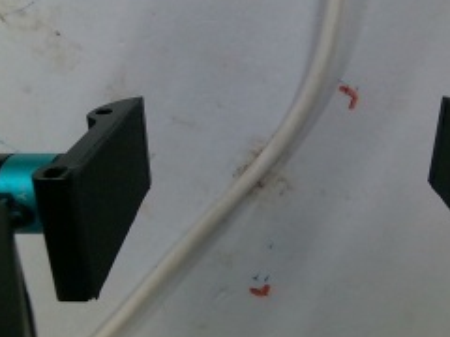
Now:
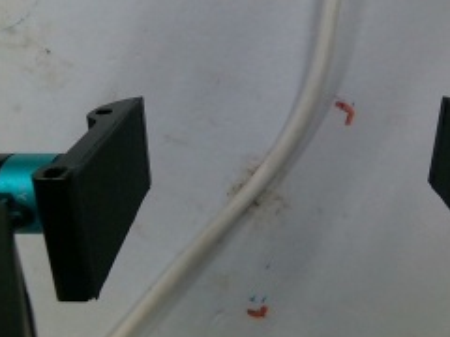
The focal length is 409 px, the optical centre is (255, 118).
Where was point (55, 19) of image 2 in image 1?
[65, 2]
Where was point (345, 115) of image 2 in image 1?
[349, 99]
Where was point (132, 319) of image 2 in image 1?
[138, 296]
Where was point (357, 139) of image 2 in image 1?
[360, 123]
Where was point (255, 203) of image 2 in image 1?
[260, 184]
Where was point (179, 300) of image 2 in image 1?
[184, 278]
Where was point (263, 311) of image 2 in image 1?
[266, 290]
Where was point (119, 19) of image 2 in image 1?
[127, 3]
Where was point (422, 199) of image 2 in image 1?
[423, 182]
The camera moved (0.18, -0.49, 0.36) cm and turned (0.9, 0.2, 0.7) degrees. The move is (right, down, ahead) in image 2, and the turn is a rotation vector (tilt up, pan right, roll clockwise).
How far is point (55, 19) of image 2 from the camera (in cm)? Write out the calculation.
Same point in image 1: (65, 2)
Lens distortion: small
Without the rotation = (65, 2) rotated by (-0.9, -0.2, -0.7) degrees = (63, 11)
Shift in x = 63 − 55 = 8 px, too small to triangulate
Estimated depth ≈ 19.2 cm
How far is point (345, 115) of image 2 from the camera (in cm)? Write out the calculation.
Same point in image 1: (349, 99)
Lens distortion: small
Without the rotation = (349, 99) rotated by (-0.9, -0.2, -0.7) degrees = (347, 104)
Shift in y = 104 − 115 = -11 px
Pixels from centre = 104 − 118 = -14 px
Depth = (focal length × move down − pixels from centre × move ahead) / shift = (409 × (-0.49) − (-14) × 0.36) / (-11) = (-200.41 − (-5.04)) / (-11) = -195.37 / (-11) = 17.8 cm
